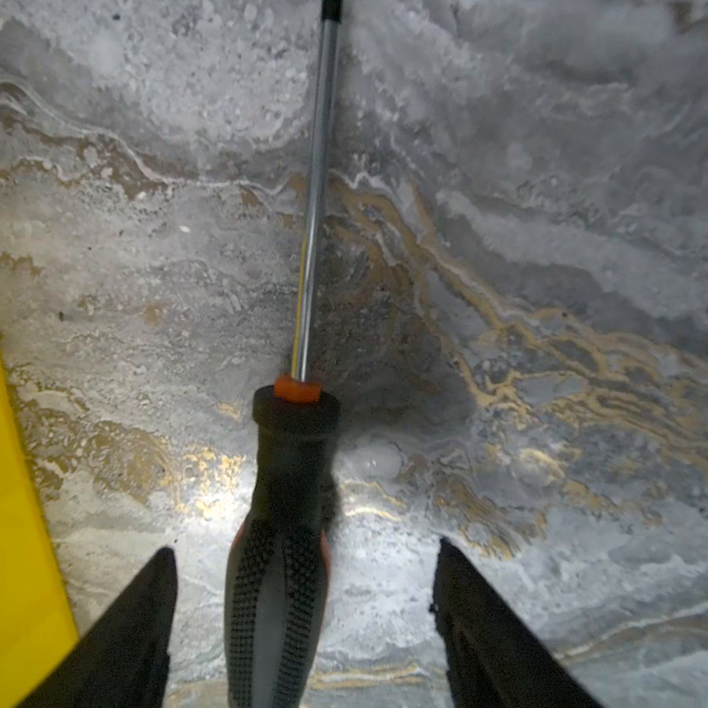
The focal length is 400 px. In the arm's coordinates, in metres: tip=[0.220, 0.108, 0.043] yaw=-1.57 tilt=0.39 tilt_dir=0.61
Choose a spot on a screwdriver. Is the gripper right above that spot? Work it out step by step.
Screwdriver: at (278, 566)
Where the gripper would land: (321, 528)
Gap right in the picture ≈ -0.010 m
Gap up in the picture ≈ -0.008 m
Picture right, in the arm's axes = (cos(yaw), sin(yaw)) = (cos(-1.57), sin(-1.57)) = (0.001, -1.000)
Picture up, in the arm's axes = (-sin(yaw), cos(yaw)) = (1.000, 0.001)
Move = gap right × picture right + gap up × picture up = -0.010 × (0.001, -1.000) + (-0.008) × (1.000, 0.001) = (-0.008, 0.010) m
Goal = tip + move = (0.220, 0.108) + (-0.008, 0.010) = (0.212, 0.118) m
Distance to move = √((-0.008)² + 0.010²) = 0.013 m
Lined up (within 0.02 m)? 0.013 < 0.02, so yes
